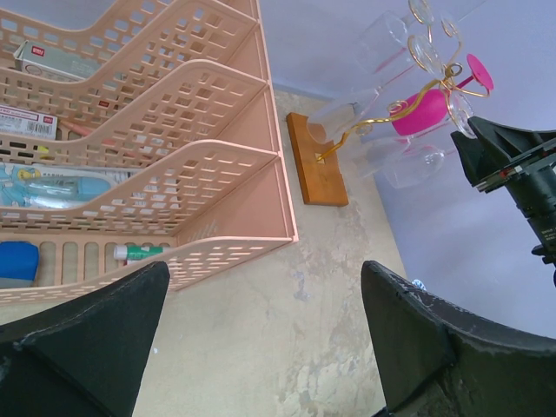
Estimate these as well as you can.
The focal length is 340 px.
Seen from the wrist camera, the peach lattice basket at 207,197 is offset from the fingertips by 7 cm left.
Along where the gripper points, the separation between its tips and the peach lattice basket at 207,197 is 18 cm.
